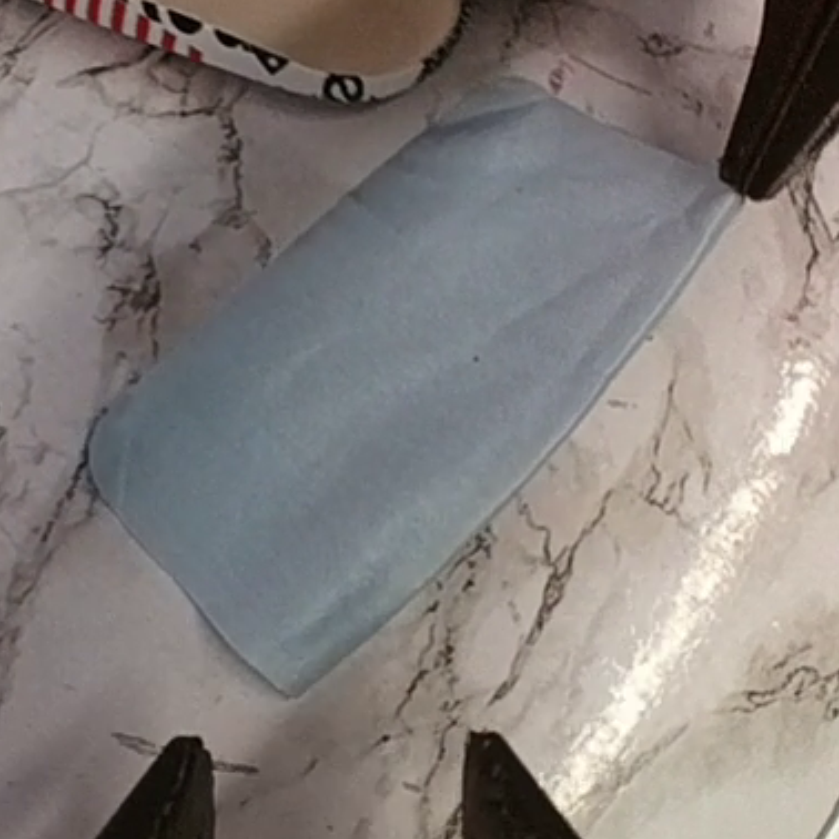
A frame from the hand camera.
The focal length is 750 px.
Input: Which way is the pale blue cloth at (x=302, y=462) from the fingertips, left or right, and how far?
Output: It's 0.6 cm left.
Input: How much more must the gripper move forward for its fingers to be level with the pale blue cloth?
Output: Close to 6.2 cm.
